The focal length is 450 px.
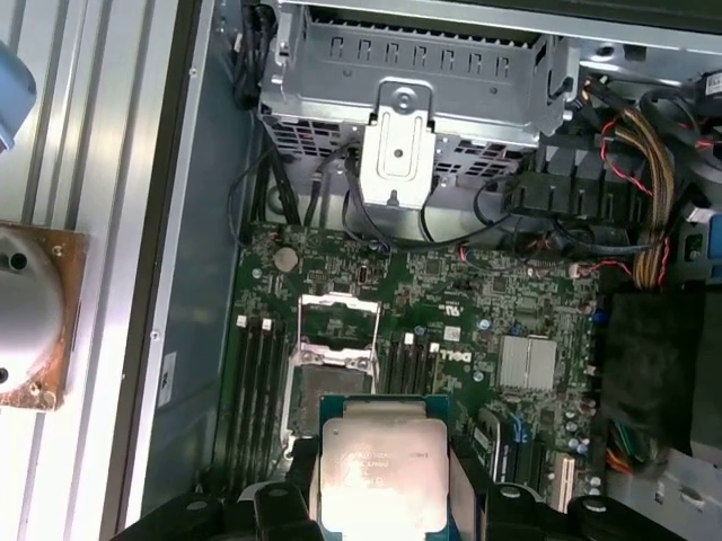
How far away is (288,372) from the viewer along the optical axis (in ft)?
1.217

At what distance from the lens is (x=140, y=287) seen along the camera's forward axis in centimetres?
22.6

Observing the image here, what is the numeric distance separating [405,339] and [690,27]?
0.859 ft

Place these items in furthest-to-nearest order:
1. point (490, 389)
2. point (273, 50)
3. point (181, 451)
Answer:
point (490, 389), point (181, 451), point (273, 50)

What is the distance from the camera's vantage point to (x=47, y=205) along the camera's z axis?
1.325ft

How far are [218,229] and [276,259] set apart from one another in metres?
0.067

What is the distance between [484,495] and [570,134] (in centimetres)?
26.4

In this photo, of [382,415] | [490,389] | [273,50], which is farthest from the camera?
[490,389]

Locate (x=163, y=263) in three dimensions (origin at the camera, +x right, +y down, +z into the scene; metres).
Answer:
(-0.100, -0.006, 0.228)

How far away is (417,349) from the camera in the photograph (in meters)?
0.365

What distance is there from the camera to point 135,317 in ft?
0.740

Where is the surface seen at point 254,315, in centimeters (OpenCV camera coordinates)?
(-8.7, 3.3, 37.5)

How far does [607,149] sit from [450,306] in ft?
0.534

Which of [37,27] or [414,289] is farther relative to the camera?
[37,27]

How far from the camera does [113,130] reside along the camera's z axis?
408 millimetres

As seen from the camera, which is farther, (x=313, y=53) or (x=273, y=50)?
(x=313, y=53)

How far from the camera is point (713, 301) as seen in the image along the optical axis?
0.258 metres

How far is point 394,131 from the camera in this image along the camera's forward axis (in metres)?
0.300

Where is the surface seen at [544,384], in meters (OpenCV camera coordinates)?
(0.152, 0.090, 0.364)

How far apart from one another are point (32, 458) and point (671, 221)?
1.784ft

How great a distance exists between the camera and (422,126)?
30.1 cm

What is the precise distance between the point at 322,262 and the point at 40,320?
0.774 feet

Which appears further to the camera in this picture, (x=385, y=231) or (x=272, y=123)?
(x=385, y=231)
